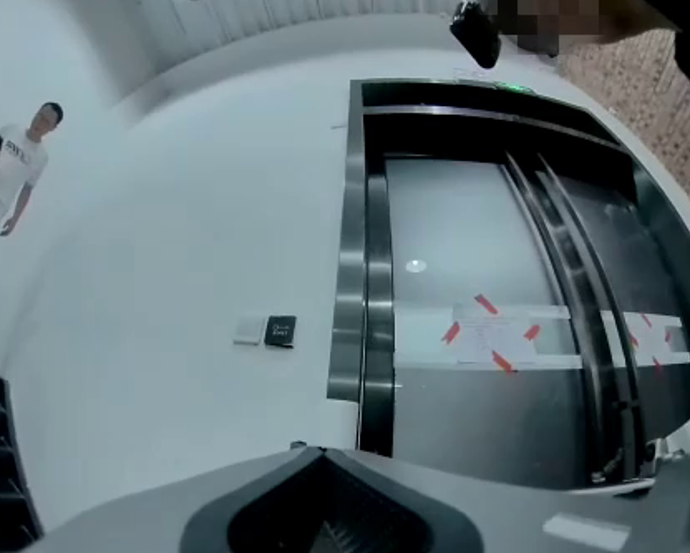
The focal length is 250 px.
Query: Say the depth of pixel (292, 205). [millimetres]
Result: The distance from the camera to pixel (292, 205) is 971 millimetres.
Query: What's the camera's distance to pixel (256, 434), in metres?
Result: The estimated depth of pixel (256, 434) from the camera is 0.523 metres.
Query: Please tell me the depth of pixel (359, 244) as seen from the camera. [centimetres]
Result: From the lens, pixel (359, 244) is about 76.9 centimetres away.
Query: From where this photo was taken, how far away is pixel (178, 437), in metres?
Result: The distance between the lens and pixel (178, 437) is 0.516 metres.
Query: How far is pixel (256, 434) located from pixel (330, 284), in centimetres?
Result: The distance of pixel (256, 434) from pixel (330, 284) is about 46.8 centimetres.
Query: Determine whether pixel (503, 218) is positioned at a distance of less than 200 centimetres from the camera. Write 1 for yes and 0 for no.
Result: 1
